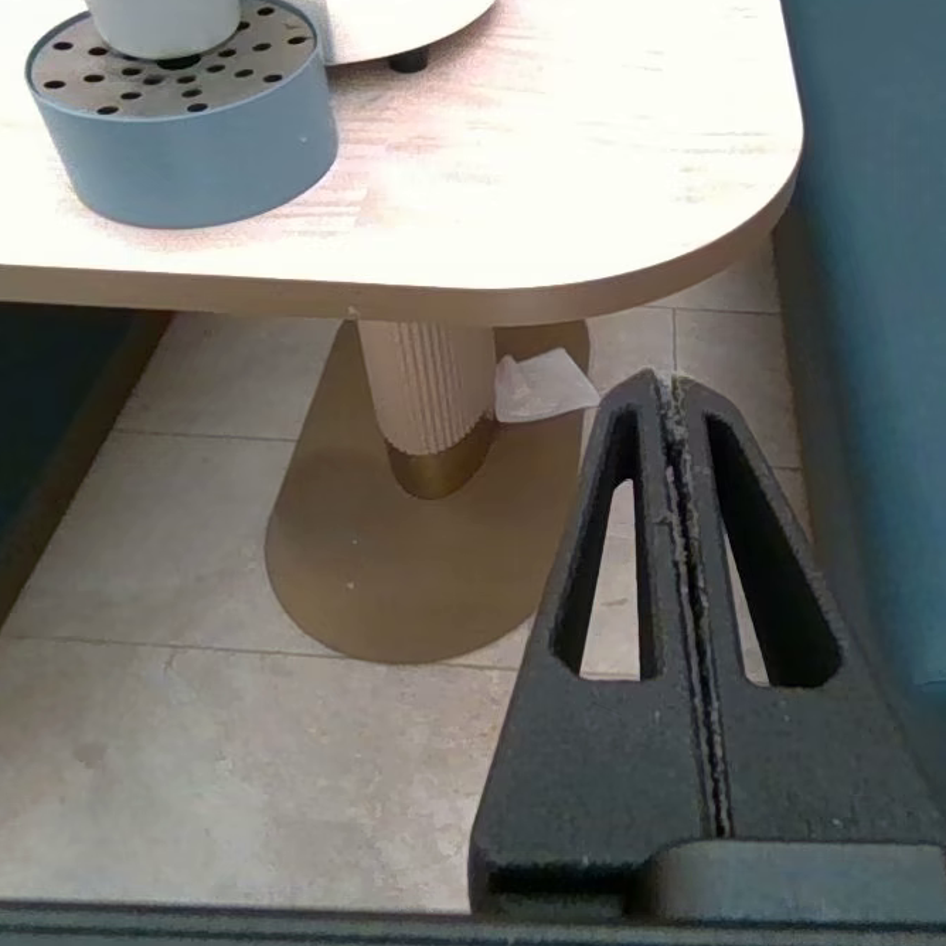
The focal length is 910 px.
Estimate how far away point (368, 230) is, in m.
0.379
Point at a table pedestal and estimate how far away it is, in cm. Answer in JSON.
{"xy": [409, 572], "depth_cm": 114.0}
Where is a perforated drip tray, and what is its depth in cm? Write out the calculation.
Position in the image: (95, 80)
Endpoints: (30, 77), (312, 43)
Apparent size = √((312 - 30)² + (77 - 43)²) = 284 px
Physical size ≈ 11.5 cm
Depth = focal length × physical size / apparent size = 910 × 11.5 / 284 = 36.8 cm
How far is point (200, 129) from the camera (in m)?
0.352
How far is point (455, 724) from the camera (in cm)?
102.2
